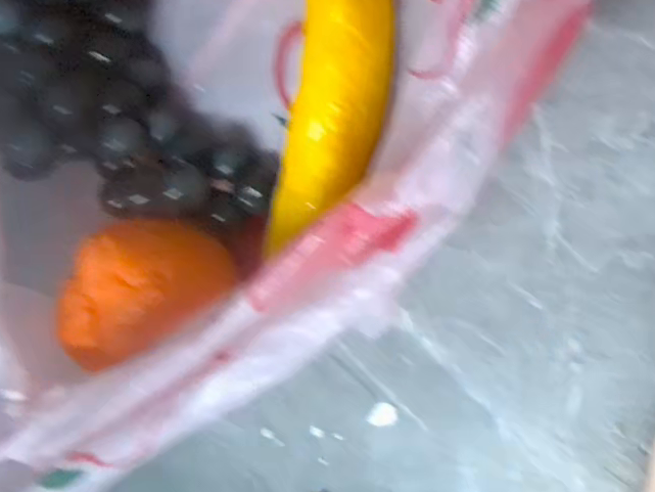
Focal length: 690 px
**Which is the far one, the spot at x=440, y=208 or the spot at x=635, y=66? Format: JSON**
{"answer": "spot at x=635, y=66"}

**Check which of the spot at x=312, y=400 and the spot at x=544, y=386 is farther from the camera. Format: JSON**
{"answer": "spot at x=312, y=400"}

**Please report the distance between the lens and the spot at x=66, y=457. (Unit: cm) Format: JSON**
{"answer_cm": 28.0}

**What's the z-distance of the spot at x=640, y=479 from the camera (cm)? Format: JSON**
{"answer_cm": 24.8}

